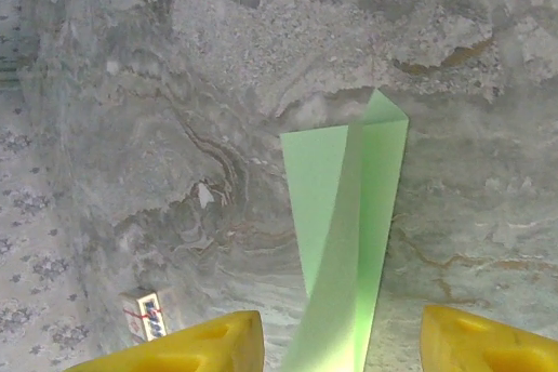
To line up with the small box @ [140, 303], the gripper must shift left.
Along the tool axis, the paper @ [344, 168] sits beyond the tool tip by 10 cm.
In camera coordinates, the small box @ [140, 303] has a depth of 41 cm.
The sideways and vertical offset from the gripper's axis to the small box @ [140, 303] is 19 cm left and 22 cm down.
